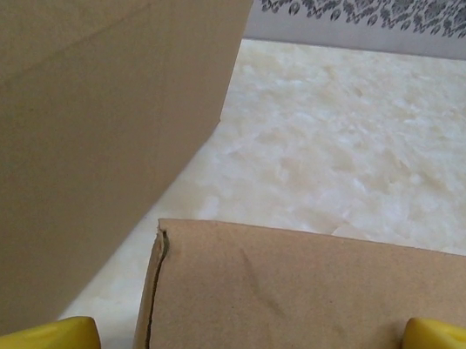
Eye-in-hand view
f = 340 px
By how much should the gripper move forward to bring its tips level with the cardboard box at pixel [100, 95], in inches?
2.2 in from the fingertips.
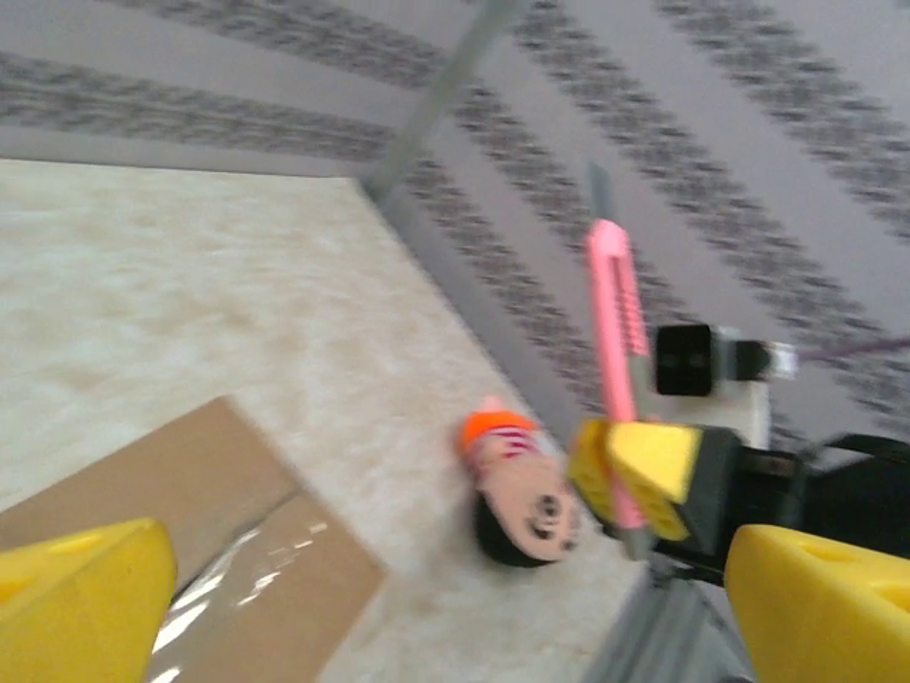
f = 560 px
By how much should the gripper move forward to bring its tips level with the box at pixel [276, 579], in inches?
4.5 in from the fingertips.
